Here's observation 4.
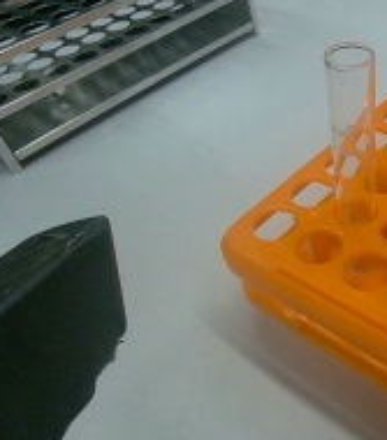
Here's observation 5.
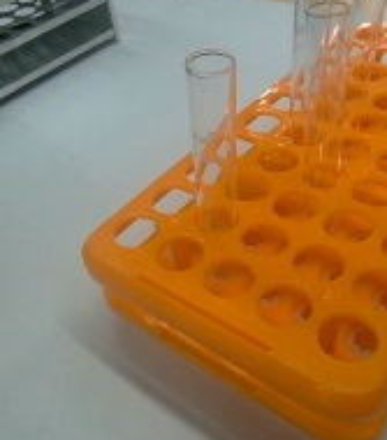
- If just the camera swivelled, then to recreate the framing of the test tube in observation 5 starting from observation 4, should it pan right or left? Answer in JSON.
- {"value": "right"}
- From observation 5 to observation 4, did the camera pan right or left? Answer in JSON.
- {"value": "left"}
